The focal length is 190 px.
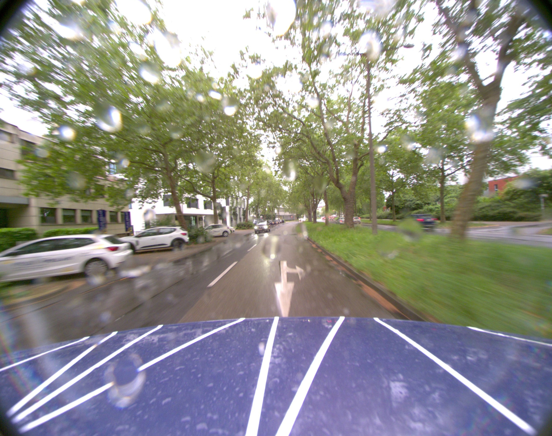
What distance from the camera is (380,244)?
8236 mm

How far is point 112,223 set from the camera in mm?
22328

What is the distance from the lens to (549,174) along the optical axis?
19608mm

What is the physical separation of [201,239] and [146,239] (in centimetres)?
442

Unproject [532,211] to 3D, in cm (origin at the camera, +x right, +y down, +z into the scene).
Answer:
(2633, -88, 1999)

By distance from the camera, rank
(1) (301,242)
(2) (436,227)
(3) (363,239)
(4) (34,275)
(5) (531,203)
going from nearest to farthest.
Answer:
(4) (34,275)
(3) (363,239)
(1) (301,242)
(2) (436,227)
(5) (531,203)

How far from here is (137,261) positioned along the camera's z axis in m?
9.62

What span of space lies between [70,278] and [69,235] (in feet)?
44.6

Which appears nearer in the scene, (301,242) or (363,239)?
(363,239)

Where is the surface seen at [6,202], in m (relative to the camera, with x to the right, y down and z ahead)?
(-19.02, -1.25, 13.61)

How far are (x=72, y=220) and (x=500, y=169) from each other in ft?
141

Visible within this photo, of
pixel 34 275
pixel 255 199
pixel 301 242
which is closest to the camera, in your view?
pixel 34 275

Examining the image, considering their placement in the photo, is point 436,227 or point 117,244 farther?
point 436,227

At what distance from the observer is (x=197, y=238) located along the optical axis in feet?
50.6

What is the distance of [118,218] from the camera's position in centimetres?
2320

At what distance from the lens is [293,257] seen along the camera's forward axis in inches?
330

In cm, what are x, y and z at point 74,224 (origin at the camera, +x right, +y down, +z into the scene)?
(-1888, 44, 1805)

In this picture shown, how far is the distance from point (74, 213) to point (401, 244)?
26.2 metres

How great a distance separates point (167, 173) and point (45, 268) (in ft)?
30.4

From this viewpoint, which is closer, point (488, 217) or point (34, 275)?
point (34, 275)

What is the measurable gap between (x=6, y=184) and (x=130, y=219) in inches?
307

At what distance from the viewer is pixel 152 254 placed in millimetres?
11655

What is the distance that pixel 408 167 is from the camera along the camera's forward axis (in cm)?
2139
